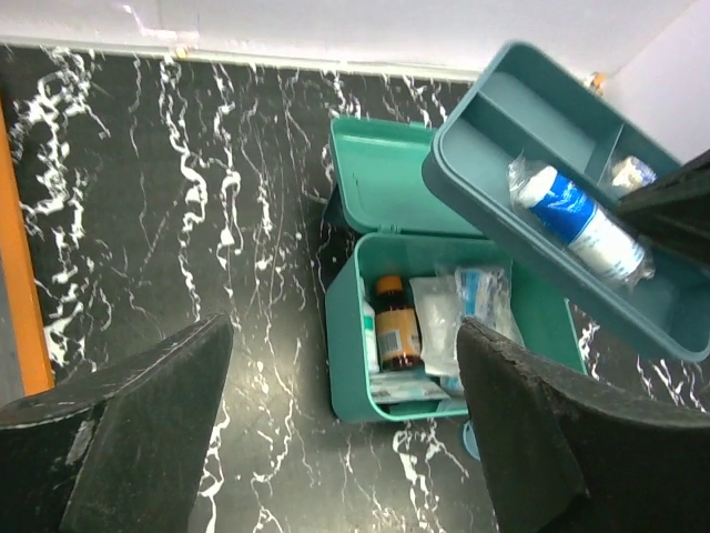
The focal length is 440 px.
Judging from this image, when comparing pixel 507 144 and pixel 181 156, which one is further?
pixel 181 156

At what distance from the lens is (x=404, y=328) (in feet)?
1.458

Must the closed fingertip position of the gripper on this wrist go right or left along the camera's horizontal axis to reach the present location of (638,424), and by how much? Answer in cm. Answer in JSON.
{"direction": "right", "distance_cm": 4.1}

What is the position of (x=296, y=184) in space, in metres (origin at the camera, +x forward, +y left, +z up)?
(0.524, 0.060, 0.102)

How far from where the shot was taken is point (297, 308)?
0.466m

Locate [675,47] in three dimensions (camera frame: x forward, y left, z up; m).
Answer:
(0.713, -0.544, 0.368)

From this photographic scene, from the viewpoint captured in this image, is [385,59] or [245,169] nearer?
[245,169]

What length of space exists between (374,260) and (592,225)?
20.7cm

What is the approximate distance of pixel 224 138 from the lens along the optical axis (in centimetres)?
51.8

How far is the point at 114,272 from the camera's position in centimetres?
42.4

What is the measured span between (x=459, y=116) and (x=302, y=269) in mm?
249

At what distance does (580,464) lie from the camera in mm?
70

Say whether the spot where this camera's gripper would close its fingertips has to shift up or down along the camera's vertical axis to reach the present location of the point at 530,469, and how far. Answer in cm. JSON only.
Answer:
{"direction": "down", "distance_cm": 2.2}

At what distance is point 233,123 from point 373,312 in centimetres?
28.9

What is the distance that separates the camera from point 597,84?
2.716 ft

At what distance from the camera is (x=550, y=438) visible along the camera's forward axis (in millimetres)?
80

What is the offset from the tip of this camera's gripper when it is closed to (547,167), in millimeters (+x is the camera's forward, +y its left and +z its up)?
(133, -133, 86)

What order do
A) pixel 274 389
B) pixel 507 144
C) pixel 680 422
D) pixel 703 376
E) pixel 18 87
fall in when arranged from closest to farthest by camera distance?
pixel 680 422 < pixel 507 144 < pixel 274 389 < pixel 18 87 < pixel 703 376

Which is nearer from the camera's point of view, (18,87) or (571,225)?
(571,225)

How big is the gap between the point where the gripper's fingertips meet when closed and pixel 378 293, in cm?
32.3

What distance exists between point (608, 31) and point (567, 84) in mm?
535

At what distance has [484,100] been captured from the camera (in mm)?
286

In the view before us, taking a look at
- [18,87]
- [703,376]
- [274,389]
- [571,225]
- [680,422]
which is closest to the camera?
[680,422]

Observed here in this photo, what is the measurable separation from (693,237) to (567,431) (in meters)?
0.264

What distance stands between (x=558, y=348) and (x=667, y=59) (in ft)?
2.038

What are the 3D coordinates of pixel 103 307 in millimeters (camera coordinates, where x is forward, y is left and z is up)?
(409, 231, -36)

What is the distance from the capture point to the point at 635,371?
0.574 metres
